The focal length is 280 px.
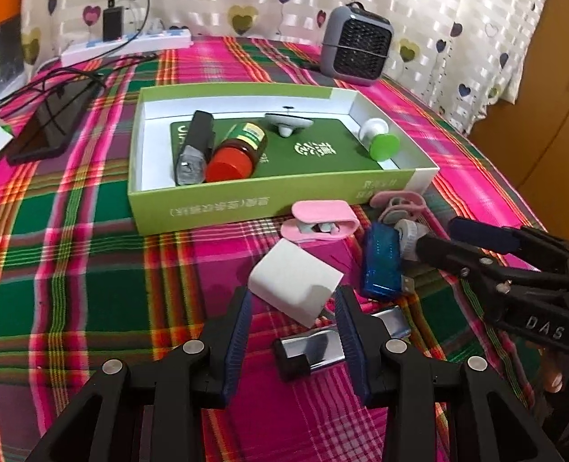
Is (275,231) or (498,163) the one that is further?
(498,163)

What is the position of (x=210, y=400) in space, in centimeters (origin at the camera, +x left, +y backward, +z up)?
(2.1, -6.6, -4.8)

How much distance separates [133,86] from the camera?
26.7 centimetres

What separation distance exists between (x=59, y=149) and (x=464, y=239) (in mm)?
339

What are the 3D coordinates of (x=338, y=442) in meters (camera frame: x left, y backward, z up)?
(-0.025, -0.102, -0.101)

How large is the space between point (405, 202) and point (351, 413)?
16.3 cm

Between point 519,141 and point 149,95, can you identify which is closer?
point 149,95

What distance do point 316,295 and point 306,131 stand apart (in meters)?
0.184

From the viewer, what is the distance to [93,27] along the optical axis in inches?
13.81

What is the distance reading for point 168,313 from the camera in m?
0.128

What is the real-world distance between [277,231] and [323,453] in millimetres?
133

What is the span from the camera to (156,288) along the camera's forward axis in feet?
0.443

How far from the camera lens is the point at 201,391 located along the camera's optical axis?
0.065m

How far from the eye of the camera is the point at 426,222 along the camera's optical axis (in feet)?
0.712

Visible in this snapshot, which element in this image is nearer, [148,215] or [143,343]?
[143,343]

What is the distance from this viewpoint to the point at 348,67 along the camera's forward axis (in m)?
0.376

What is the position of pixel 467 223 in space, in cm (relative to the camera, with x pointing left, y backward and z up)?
(-13.3, -17.2, 0.4)

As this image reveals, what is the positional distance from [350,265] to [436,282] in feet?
0.227

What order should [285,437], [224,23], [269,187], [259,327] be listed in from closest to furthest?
1. [285,437]
2. [259,327]
3. [269,187]
4. [224,23]

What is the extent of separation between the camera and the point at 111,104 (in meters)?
0.239

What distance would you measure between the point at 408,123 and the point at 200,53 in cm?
35.4

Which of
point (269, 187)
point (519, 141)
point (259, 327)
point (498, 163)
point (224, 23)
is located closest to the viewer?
point (259, 327)

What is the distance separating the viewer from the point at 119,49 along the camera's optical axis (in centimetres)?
34.3
